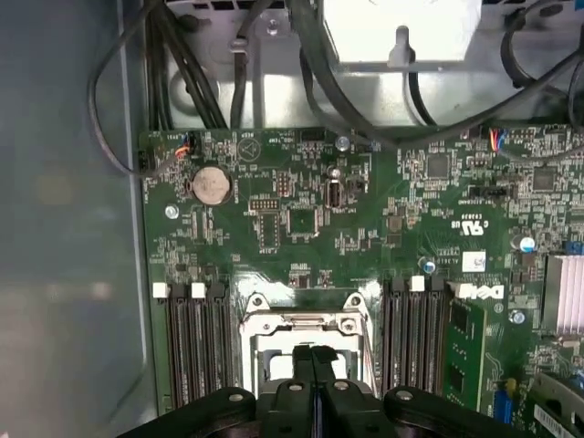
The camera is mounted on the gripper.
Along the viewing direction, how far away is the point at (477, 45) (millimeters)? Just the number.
200
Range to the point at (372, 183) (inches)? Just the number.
7.8
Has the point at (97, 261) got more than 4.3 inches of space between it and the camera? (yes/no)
yes
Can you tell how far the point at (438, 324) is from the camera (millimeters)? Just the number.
203
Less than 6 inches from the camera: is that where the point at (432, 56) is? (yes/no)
yes
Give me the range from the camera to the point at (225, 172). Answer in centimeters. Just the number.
19.5
